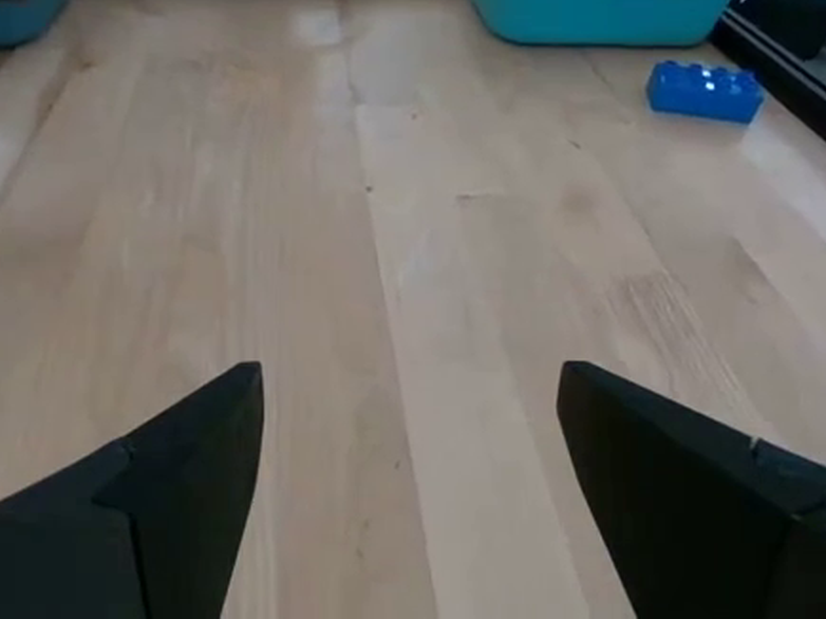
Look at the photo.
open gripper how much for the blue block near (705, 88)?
Roughly 3.4 centimeters.
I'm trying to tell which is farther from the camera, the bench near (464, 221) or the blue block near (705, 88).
The blue block.
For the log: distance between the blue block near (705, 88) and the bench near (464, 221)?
Roughly 20.7 centimeters.
